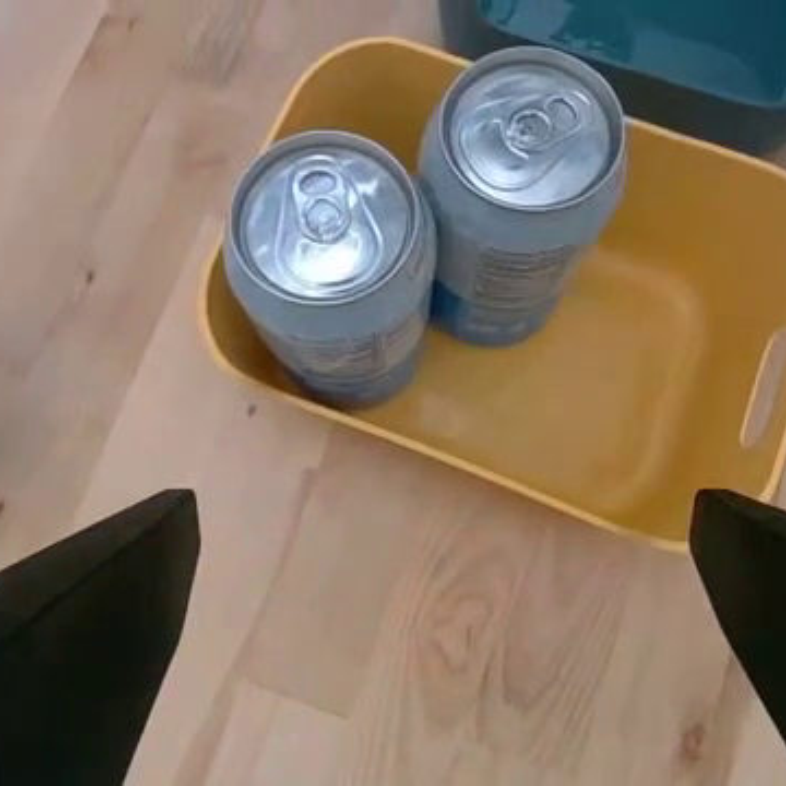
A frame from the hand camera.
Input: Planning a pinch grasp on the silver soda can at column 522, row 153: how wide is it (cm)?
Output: 5.7 cm
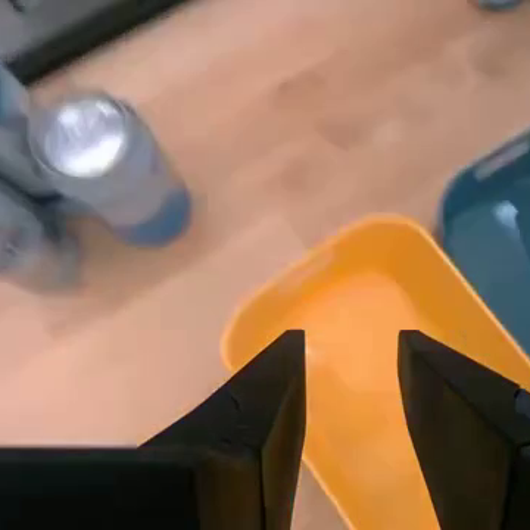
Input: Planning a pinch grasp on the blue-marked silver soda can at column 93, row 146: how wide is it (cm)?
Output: 5.7 cm
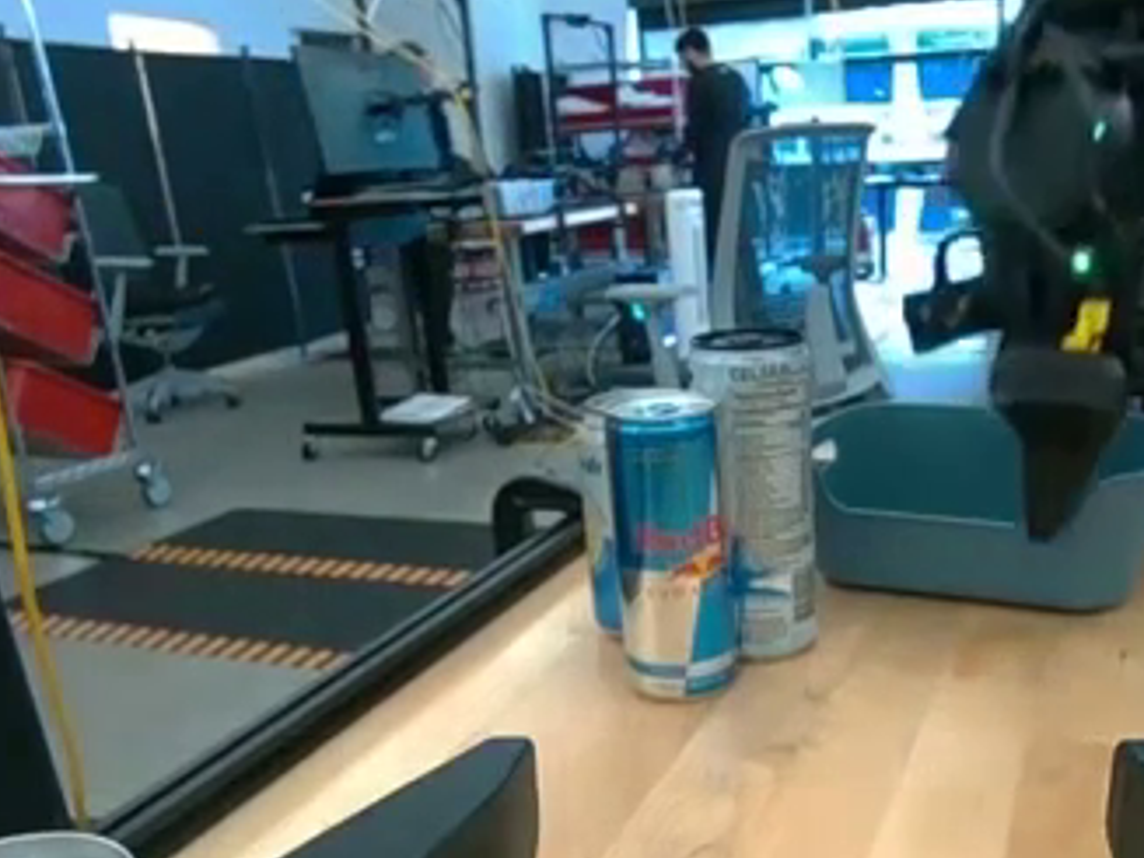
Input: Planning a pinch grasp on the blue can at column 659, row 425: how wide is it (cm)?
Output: 5.5 cm
